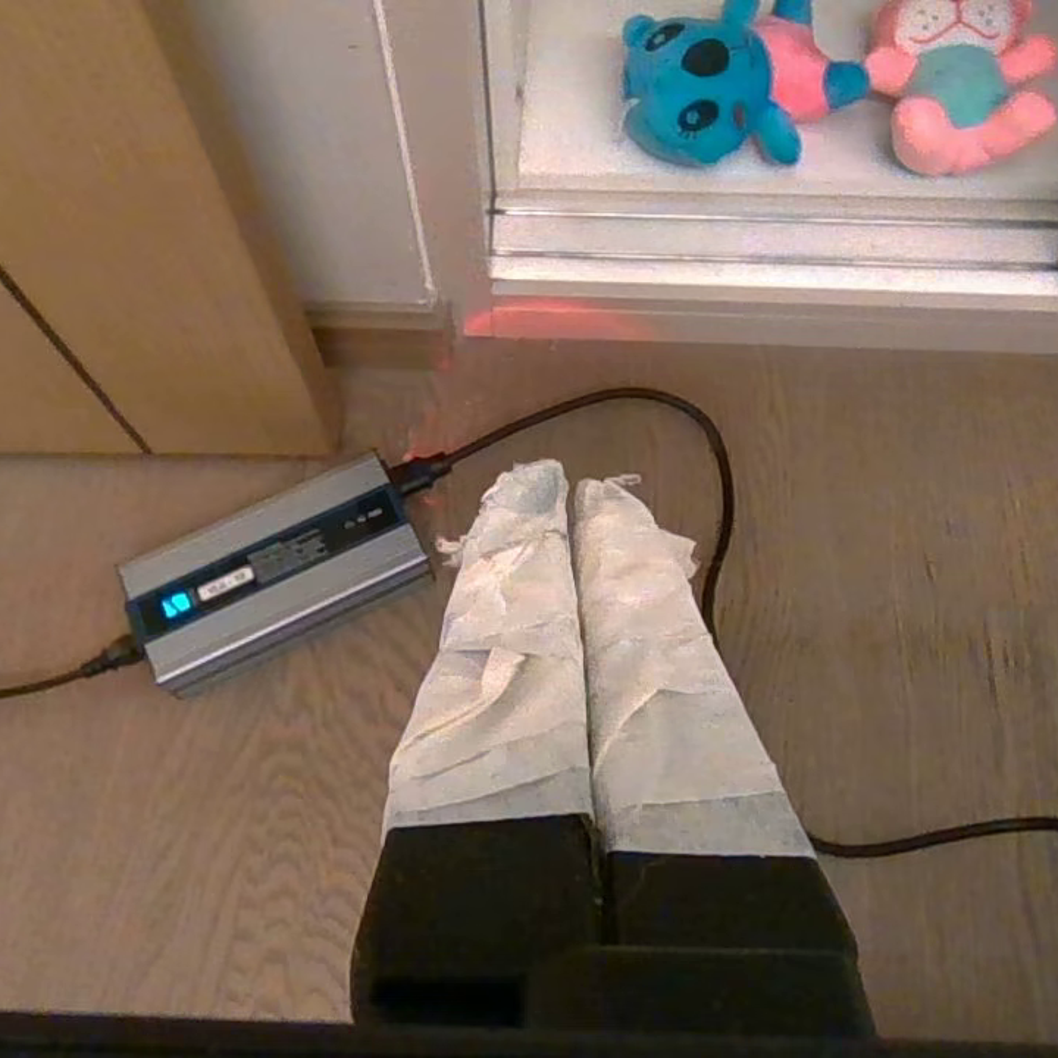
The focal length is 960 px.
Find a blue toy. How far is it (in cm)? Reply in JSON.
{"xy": [731, 75], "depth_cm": 75.8}
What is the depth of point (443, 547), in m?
0.793
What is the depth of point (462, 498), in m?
0.808
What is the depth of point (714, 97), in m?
0.762
